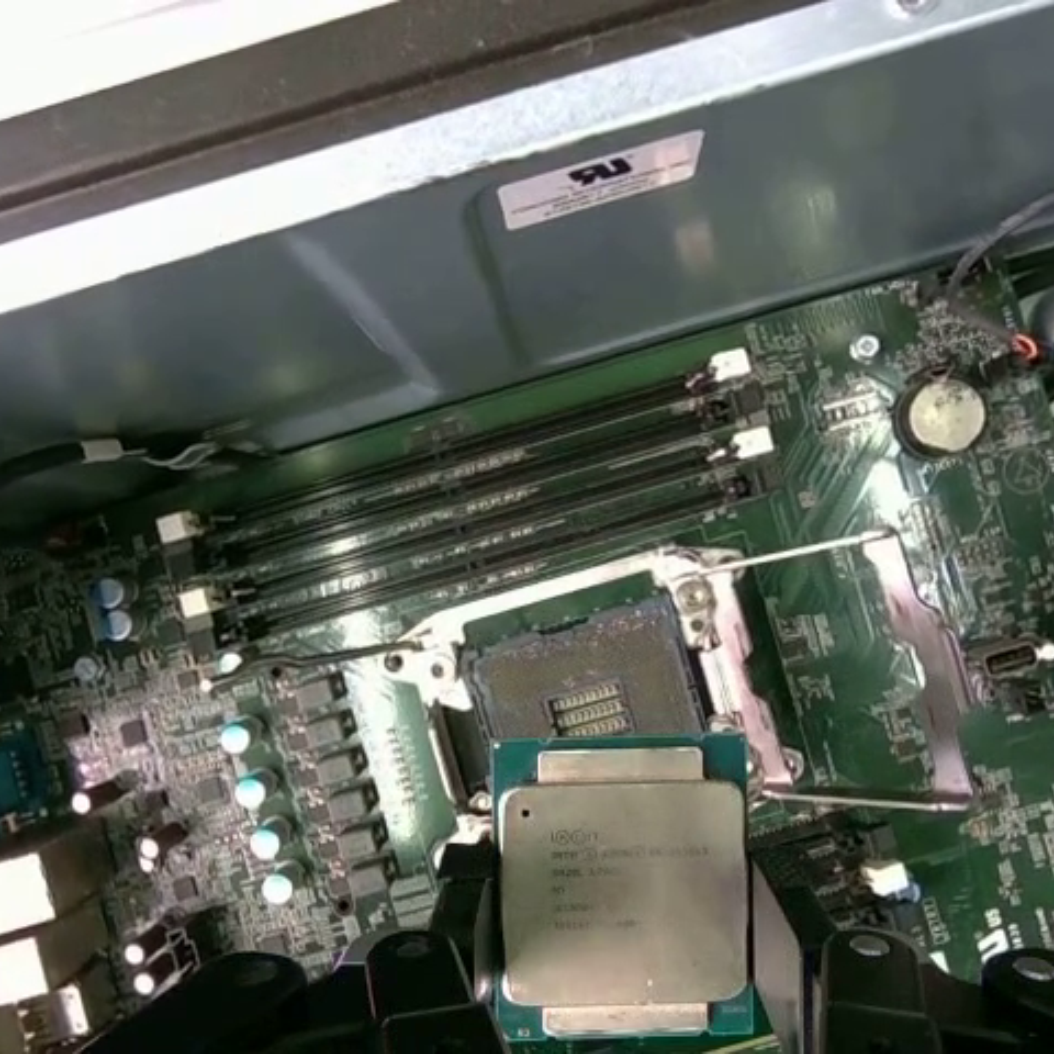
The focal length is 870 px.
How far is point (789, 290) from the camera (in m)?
0.229
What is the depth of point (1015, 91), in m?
0.137
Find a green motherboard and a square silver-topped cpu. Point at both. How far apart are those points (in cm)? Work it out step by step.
Green motherboard: pixel (321, 550), depth ≈ 23.6 cm
Square silver-topped cpu: pixel (624, 877), depth ≈ 14.8 cm
Difference across the image ≈ 9.5 cm
Depth difference = 23.6 - 14.8 = 8.8 cm
Straight-line distance = √(difference across the image² + depth difference²) = √(9.5² + 8.8²) = 12.9 cm
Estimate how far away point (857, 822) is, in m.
0.228
